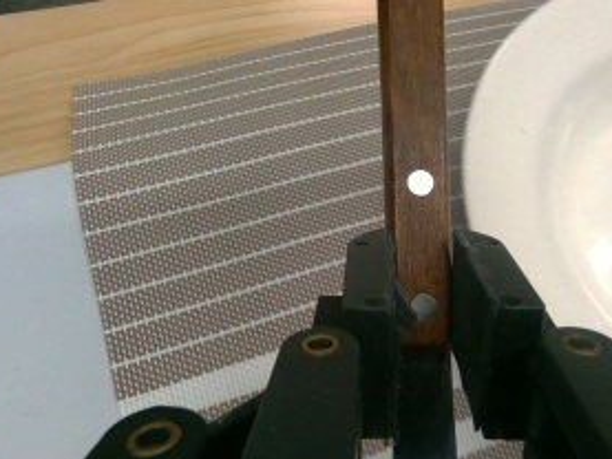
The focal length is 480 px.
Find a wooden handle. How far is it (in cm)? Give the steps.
Position in the image: (420, 223)
Edge pixels: (385, 174), (445, 172)
Size in pixels = √((445 − 385)² + (174 − 172)²) = 60 px
Physical size ≈ 1.1 cm
Distance from the camera = focal length × physical size / size in pixels = 480 × 1.1 / 60 = 8.8 cm
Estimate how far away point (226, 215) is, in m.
0.192
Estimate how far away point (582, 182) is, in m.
0.201
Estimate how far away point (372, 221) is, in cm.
19.7
